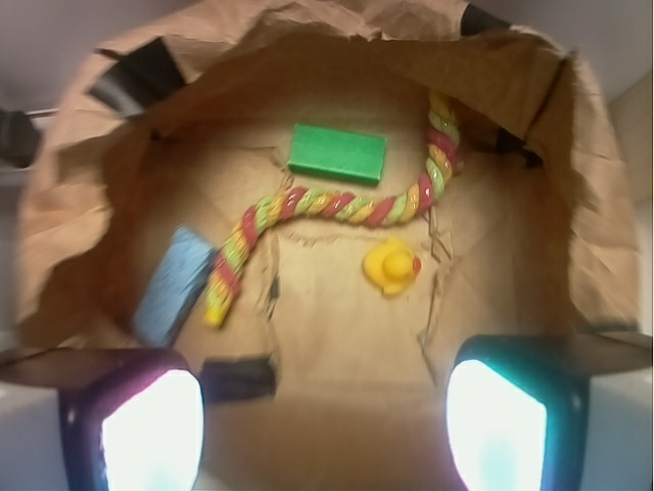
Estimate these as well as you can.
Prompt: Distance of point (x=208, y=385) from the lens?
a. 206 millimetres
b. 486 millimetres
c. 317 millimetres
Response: a. 206 millimetres

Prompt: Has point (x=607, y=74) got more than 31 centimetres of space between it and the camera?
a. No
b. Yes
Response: a. No

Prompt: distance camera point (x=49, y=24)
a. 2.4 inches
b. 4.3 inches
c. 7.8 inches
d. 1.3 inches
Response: c. 7.8 inches

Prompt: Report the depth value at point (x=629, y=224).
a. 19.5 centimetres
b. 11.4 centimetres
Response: b. 11.4 centimetres

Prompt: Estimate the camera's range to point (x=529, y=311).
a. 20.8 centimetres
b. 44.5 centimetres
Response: a. 20.8 centimetres

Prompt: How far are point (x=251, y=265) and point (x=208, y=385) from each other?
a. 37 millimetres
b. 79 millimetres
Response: b. 79 millimetres

